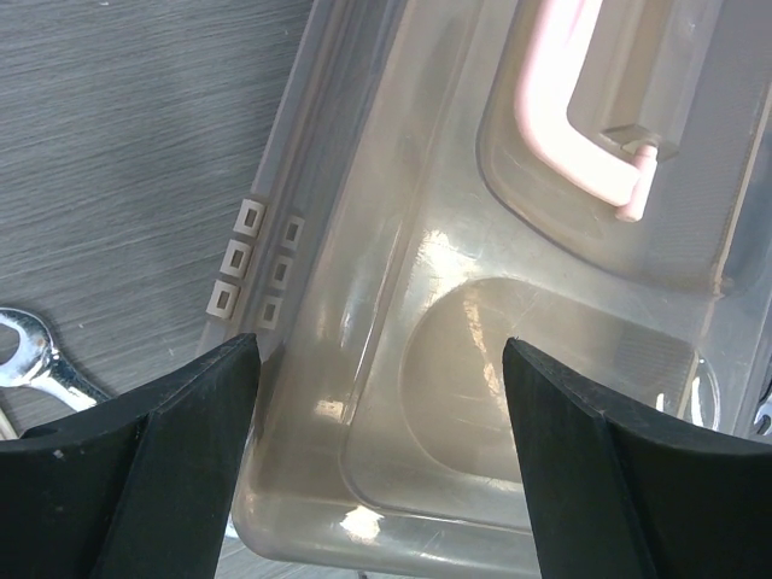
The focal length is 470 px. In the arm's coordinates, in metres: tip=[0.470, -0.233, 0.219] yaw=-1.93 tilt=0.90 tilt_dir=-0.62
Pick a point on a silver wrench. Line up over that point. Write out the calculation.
Silver wrench: at (39, 367)
Going straight down, the gripper lands at: (295, 308)
Offset right in the image ≈ -0.155 m
Offset up in the image ≈ -0.035 m
Image right, in the arm's axes = (cos(yaw), sin(yaw)) = (cos(-1.93), sin(-1.93)) = (-0.352, -0.936)
Image up, in the arm's axes = (-sin(yaw), cos(yaw)) = (0.936, -0.352)
Move = offset right × image right + offset up × image up = -0.155 × (-0.352, -0.936) + (-0.035) × (0.936, -0.352) = (0.022, 0.157) m
Target = tip + move = (0.470, -0.233) + (0.022, 0.157) = (0.492, -0.076) m
Length of the move = √(0.022² + 0.157²) = 0.159 m
Lined up before the move (within 0.02 m)? 0.159 ≥ 0.02, so no
